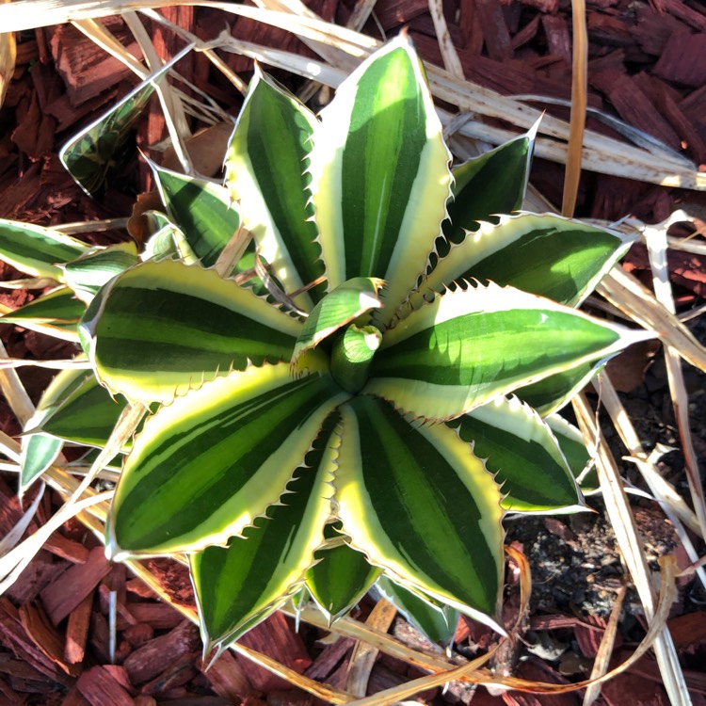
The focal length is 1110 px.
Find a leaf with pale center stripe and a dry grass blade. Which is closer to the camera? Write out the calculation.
Leaf with pale center stripe: at (380, 173), depth: about 48.4 cm
Dry grass blade: at (164, 94), depth: about 59.5 cm
Comparison: 48.4 < 59.5
Closer to the camera: leaf with pale center stripe
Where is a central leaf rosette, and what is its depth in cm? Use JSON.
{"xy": [348, 361], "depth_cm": 47.7}
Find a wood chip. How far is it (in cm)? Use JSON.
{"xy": [74, 585], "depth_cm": 61.5}
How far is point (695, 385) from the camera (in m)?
0.603
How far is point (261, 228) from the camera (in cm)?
50.2
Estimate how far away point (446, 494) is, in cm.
44.8
